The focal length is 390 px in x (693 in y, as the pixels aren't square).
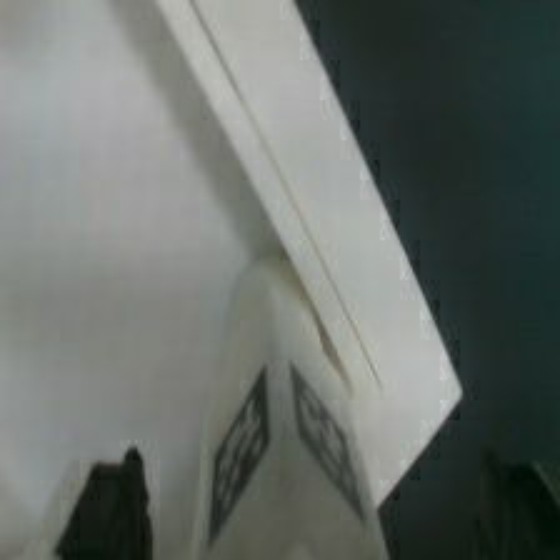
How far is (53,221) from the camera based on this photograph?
0.139m

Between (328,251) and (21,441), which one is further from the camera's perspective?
(21,441)

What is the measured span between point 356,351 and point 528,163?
0.082 metres

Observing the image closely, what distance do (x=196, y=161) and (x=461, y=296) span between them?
0.107m

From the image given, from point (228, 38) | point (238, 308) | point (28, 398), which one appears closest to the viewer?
point (228, 38)

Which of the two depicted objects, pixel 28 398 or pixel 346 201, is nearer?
pixel 346 201

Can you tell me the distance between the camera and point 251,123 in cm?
11.2

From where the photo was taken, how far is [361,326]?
12.7 cm

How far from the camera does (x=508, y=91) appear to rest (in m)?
0.144

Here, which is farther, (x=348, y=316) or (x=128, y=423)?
(x=128, y=423)

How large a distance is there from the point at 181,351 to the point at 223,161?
45 millimetres

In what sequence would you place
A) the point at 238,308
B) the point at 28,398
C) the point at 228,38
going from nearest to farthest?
the point at 228,38 → the point at 238,308 → the point at 28,398

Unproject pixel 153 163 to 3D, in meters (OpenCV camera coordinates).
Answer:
(-0.045, -0.022, 0.138)

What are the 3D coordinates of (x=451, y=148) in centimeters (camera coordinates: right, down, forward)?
(6.2, -2.6, 14.7)

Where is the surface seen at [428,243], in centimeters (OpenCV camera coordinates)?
(5.6, -0.7, 15.3)

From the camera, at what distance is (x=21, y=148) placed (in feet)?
0.438

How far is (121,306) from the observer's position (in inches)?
5.79

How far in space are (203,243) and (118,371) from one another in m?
0.044

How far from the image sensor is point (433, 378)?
13.2 cm

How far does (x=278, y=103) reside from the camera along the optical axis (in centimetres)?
11.1

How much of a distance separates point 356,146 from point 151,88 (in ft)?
0.227

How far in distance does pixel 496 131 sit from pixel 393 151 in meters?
0.039

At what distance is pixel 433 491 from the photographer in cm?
17.7
